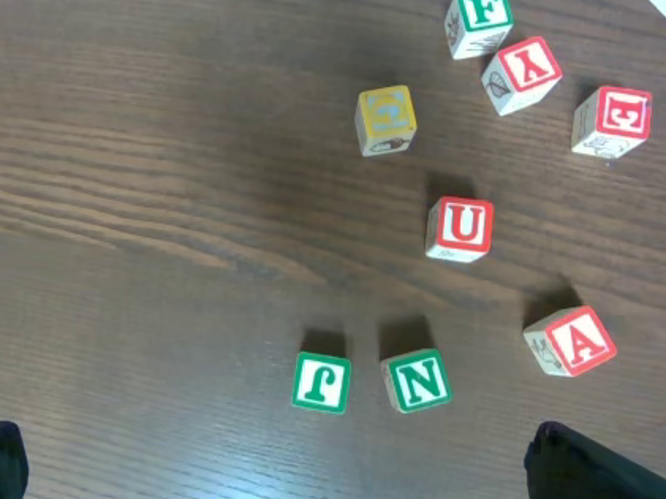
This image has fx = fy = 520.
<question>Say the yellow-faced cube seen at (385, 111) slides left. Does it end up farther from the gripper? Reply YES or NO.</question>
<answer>NO</answer>
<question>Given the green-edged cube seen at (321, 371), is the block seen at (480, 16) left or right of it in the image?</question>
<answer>right</answer>
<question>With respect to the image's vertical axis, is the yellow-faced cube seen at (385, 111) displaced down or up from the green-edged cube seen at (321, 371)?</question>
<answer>up</answer>
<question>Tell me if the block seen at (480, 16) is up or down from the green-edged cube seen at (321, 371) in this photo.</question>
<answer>up</answer>
